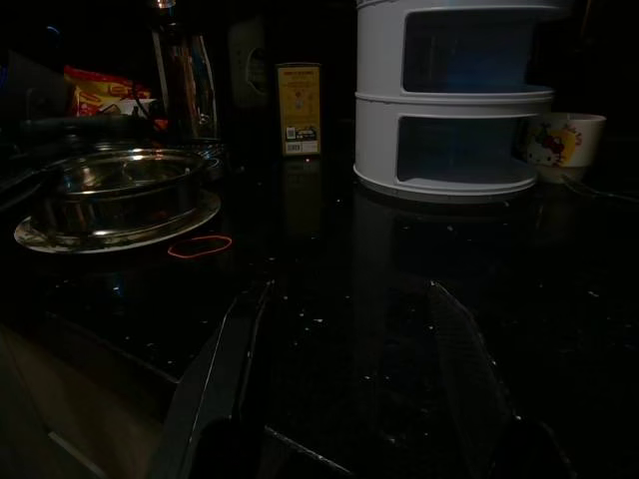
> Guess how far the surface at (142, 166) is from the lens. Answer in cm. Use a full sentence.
Measured from the camera, the surface at (142, 166) is 45.6 centimetres away.
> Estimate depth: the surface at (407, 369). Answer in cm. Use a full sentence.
As far as I can tell, the surface at (407, 369) is 21.3 centimetres from the camera.
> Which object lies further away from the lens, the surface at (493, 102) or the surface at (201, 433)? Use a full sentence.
Between the surface at (493, 102) and the surface at (201, 433), the more distant from the lens is the surface at (493, 102).
